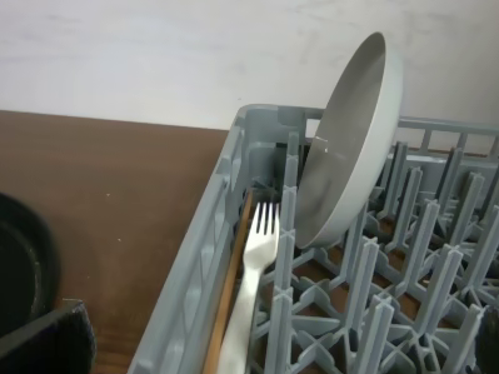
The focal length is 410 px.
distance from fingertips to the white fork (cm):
22.2
